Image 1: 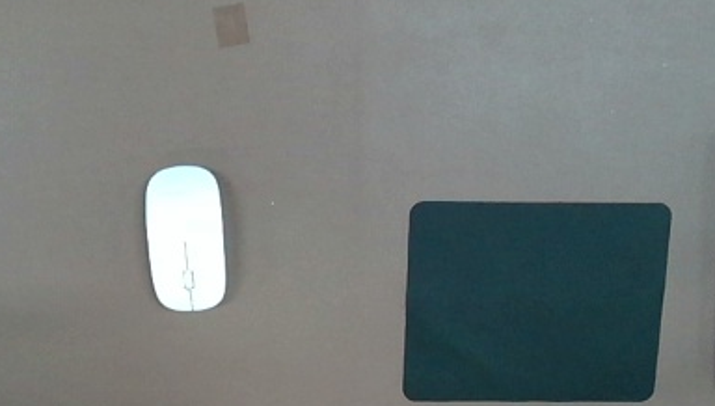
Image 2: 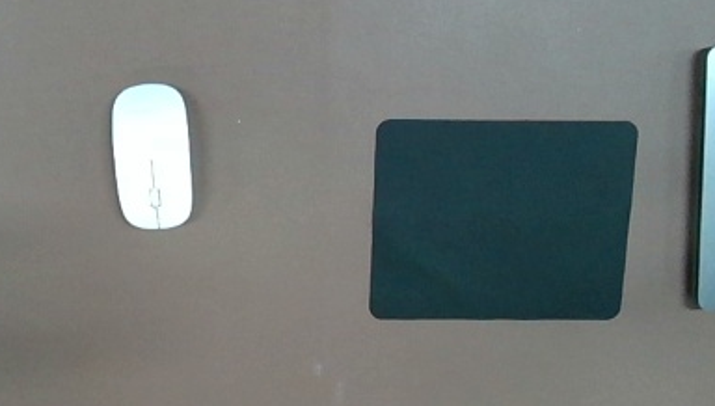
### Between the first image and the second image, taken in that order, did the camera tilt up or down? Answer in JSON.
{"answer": "down"}

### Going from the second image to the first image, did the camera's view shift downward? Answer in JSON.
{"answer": "no"}

